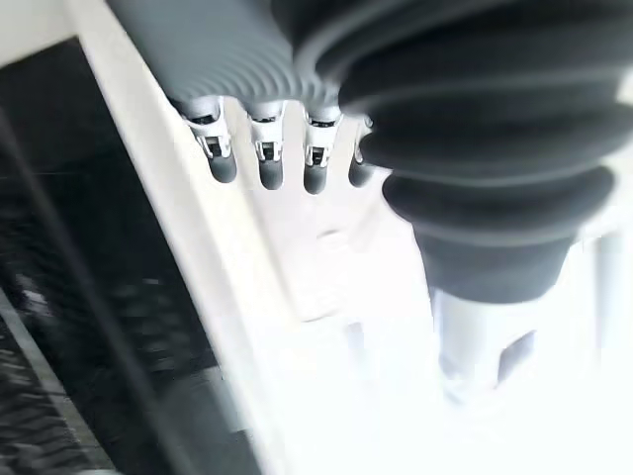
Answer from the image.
Looking from the camera, how much further away is the spot at <264, 151> than the spot at <499, 217>?
1. 3.0 in 2. 4.6 in
2
For this image, is the camera closer to the spot at <497, 395> or not, when compared with the spot at <451, 52>?
1. No 2. Yes
1
Can you tell me whether the spot at <40, 121> or the spot at <221, 87> is closer to the camera?
1. the spot at <221, 87> 2. the spot at <40, 121>
1
The spot at <365, 75> — depth?
1. 3.5 in 2. 1.6 in 3. 2.4 in
3
How far from the spot at <221, 87> is the spot at <365, 75>?
1. 0.2 in 2. 0.5 in 3. 2.1 in 4. 1.0 in
3
